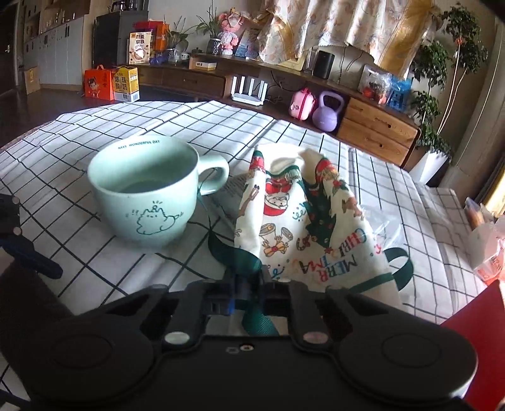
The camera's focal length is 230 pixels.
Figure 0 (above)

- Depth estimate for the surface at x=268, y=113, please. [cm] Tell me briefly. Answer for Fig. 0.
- 152.7 cm from the camera.
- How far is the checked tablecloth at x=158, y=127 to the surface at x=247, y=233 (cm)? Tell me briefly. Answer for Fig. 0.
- Roughly 32.4 cm.
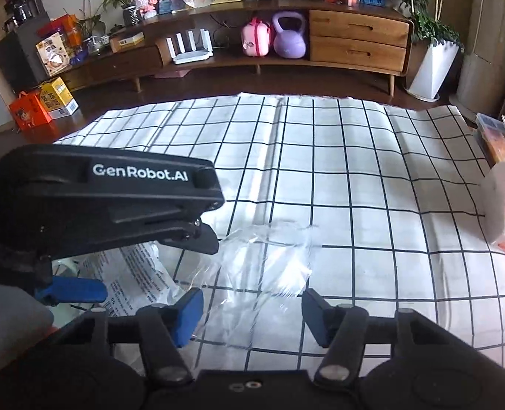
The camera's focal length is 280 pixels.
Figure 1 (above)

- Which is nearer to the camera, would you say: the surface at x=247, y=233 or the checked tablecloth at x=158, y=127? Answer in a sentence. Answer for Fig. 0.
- That's the surface at x=247, y=233.
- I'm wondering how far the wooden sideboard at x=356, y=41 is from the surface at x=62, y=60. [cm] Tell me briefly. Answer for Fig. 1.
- Roughly 202.8 cm.
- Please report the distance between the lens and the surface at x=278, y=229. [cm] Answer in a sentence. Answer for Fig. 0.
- Its depth is about 18.6 cm.
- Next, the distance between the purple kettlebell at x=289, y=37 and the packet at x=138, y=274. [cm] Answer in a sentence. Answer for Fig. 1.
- I'd say 141.9 cm.
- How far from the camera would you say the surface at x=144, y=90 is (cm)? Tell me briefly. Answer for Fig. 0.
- Somewhere near 182.1 cm.
